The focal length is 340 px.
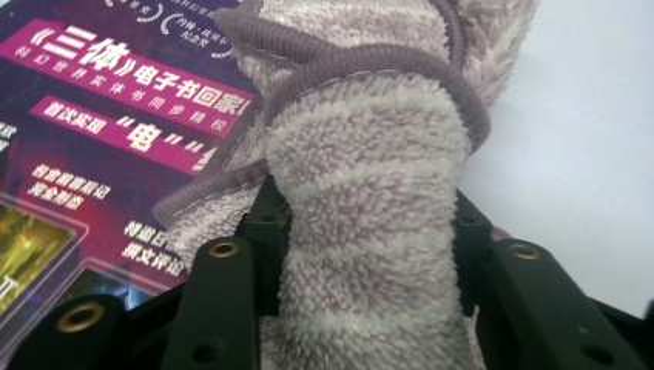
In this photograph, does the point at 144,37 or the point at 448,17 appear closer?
the point at 448,17

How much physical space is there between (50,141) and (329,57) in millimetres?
121

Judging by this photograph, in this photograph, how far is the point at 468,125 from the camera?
0.265 ft

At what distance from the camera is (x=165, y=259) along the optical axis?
0.107 m

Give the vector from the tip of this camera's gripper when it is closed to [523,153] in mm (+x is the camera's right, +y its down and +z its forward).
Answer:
(69, -19, 19)

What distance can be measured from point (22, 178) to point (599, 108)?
229 mm

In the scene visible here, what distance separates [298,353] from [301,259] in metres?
0.018

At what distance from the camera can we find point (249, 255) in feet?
0.220

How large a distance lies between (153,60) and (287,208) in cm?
11.0

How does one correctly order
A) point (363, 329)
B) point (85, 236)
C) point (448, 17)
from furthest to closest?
point (85, 236), point (448, 17), point (363, 329)

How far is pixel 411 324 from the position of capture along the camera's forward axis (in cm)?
6.2

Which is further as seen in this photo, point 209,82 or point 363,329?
point 209,82

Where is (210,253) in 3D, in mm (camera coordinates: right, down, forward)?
(-23, 14, 67)

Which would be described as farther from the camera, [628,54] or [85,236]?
[628,54]

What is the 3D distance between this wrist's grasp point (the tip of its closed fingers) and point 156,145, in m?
0.078

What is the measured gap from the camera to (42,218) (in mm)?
114

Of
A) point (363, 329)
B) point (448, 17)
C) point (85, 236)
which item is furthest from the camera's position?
point (85, 236)

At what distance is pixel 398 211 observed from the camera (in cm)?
6.5

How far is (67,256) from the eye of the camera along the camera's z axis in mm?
108

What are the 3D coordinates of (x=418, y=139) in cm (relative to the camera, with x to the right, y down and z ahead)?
(1.9, -0.9, 6.9)

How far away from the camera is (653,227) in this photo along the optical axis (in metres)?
0.118

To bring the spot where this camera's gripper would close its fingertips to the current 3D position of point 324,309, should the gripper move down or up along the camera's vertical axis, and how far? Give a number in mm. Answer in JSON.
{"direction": "down", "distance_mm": 18}

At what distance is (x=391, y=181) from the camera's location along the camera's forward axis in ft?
0.216

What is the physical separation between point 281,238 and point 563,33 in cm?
17.5

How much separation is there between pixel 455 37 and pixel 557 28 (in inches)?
4.54

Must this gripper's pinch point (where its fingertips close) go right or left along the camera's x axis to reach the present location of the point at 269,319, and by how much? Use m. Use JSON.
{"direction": "left", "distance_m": 0.022}

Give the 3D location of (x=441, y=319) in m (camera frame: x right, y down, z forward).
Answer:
(0.022, 0.025, 0.063)
